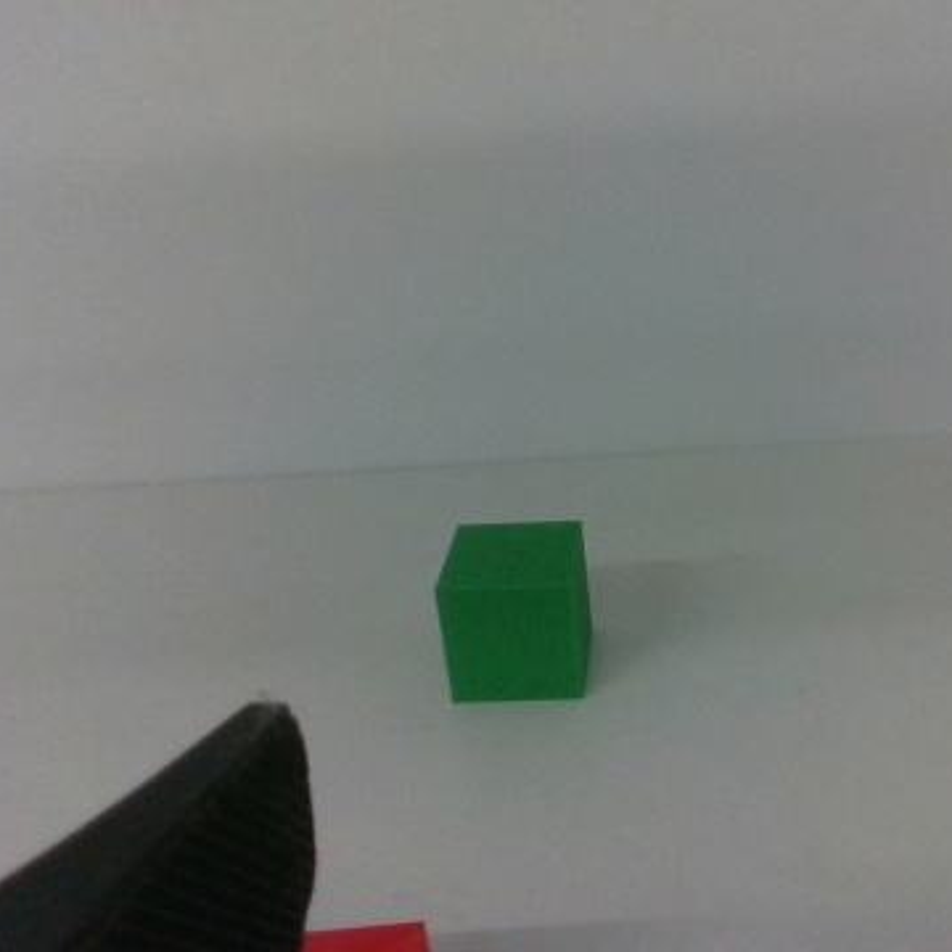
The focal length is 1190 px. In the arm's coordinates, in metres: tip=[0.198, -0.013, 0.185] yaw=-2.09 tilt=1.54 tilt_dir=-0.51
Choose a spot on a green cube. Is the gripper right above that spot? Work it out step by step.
Green cube: at (511, 614)
Going straight down, the gripper lands: below the image
Error right in the image ≈ -0.053 m
Error up in the image ≈ 0.286 m
Image right, in the arm's axes = (cos(yaw), sin(yaw)) = (cos(-2.09), sin(-2.09)) = (-0.496, -0.868)
Image up, in the arm's axes = (-sin(yaw), cos(yaw)) = (0.868, -0.496)
Move = error right × image right + error up × image up = -0.053 × (-0.496, -0.868) + 0.286 × (0.868, -0.496) = (0.275, -0.096) m
New position = tip + move = (0.198, -0.013) + (0.275, -0.096) = (0.473, -0.109) m
Length of the move = √(0.275² + (-0.096)²) = 0.291 m
Lined up (within 0.02 m)? 0.291 ≥ 0.02, so no
